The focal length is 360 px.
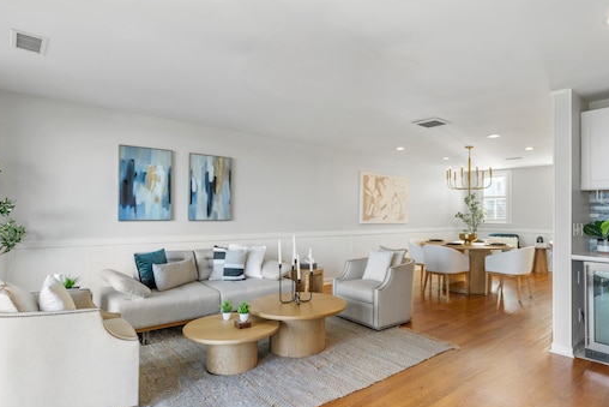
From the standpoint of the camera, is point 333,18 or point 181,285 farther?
point 181,285

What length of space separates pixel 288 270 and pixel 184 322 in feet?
4.46

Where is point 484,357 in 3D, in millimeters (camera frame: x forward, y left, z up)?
(3094, -1630, -1385)

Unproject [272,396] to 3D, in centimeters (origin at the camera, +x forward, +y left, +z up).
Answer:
(251, 21, -135)

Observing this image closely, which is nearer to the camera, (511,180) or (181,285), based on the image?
(181,285)

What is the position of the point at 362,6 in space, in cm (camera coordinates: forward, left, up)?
(208, -34, 113)

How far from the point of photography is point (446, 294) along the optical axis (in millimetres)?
5389

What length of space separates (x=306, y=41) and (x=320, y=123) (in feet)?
7.40

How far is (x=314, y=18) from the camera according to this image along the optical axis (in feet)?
7.37

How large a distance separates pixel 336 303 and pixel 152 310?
1761 millimetres

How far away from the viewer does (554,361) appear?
2.96 meters

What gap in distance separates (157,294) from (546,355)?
3789 mm

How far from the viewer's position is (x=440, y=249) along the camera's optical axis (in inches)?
209

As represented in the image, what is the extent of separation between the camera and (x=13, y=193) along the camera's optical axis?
3.93m

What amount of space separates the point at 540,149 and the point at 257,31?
5676mm

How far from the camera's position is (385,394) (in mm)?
2516

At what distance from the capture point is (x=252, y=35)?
8.23 ft

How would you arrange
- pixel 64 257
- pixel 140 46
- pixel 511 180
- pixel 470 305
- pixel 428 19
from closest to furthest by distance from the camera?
pixel 428 19
pixel 140 46
pixel 64 257
pixel 470 305
pixel 511 180

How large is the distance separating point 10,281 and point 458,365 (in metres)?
4.42

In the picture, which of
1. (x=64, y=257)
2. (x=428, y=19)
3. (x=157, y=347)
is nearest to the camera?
(x=428, y=19)

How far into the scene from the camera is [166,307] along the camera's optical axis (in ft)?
11.9

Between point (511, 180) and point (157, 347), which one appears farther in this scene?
point (511, 180)

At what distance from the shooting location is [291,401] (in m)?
2.44
